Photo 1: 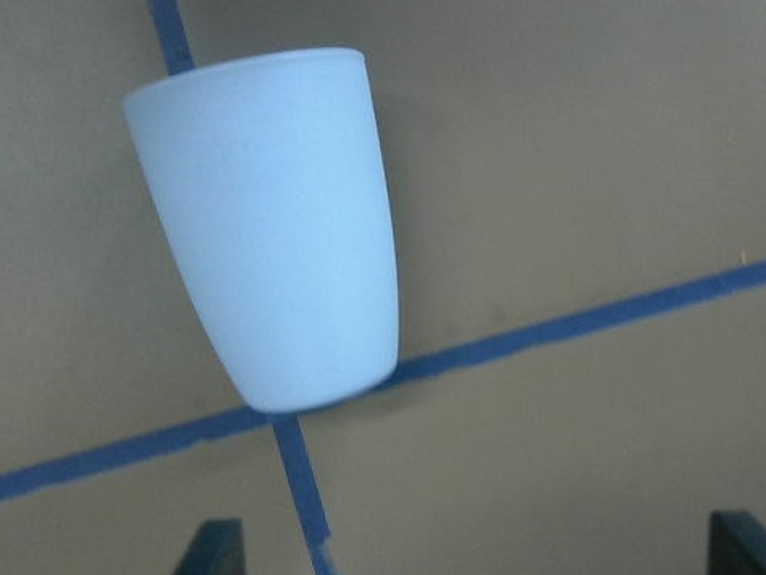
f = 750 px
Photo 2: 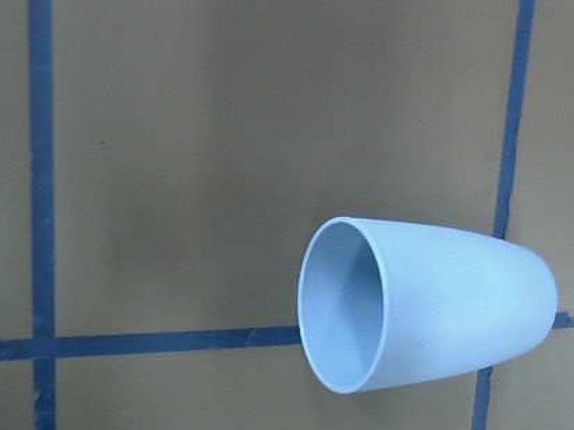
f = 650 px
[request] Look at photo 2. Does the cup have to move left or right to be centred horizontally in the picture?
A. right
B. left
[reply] B
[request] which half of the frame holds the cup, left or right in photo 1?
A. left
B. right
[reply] A
